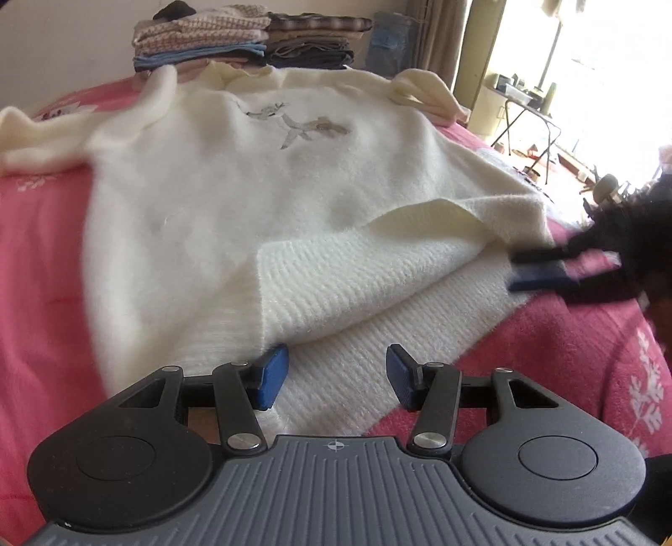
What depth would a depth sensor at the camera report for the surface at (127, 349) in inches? The camera is separated from the surface at (127, 349) by 5.5 inches.
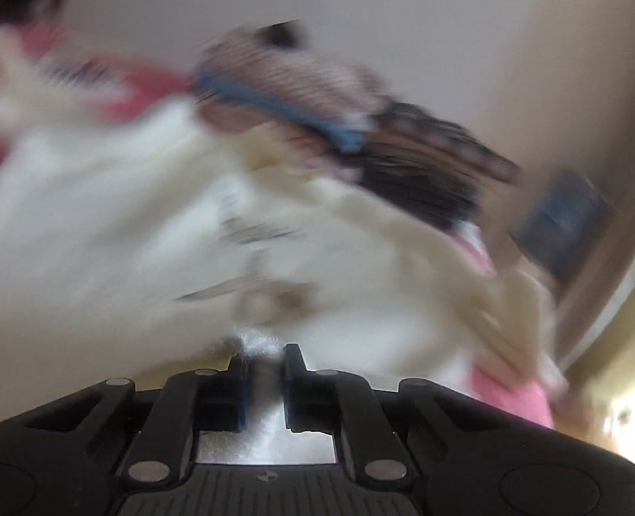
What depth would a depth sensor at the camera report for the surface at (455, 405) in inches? The camera is separated from the surface at (455, 405) by 3.3 inches.
